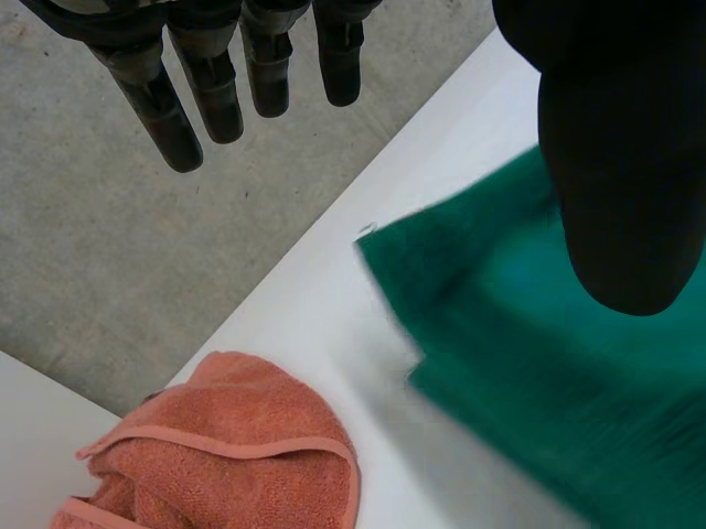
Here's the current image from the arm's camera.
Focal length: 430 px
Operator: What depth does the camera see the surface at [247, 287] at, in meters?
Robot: The surface at [247, 287] sits about 0.640 m away.
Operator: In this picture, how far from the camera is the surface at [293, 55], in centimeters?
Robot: That's 58.9 cm.
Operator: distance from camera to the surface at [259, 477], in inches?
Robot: Depth: 10.3 in.
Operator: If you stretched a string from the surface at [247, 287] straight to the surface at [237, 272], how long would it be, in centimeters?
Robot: Close to 2.6 cm.
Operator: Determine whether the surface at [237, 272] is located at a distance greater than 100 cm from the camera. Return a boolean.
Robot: False
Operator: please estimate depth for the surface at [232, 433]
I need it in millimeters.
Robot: It's about 296 mm away.
